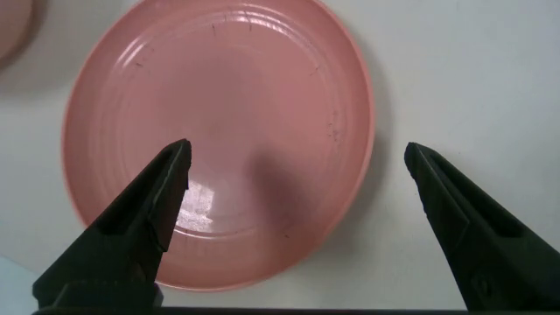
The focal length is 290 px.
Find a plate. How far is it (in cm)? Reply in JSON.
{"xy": [219, 139], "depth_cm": 18.7}
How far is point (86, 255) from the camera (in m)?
0.067
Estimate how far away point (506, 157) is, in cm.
16.1
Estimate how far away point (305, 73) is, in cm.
17.6
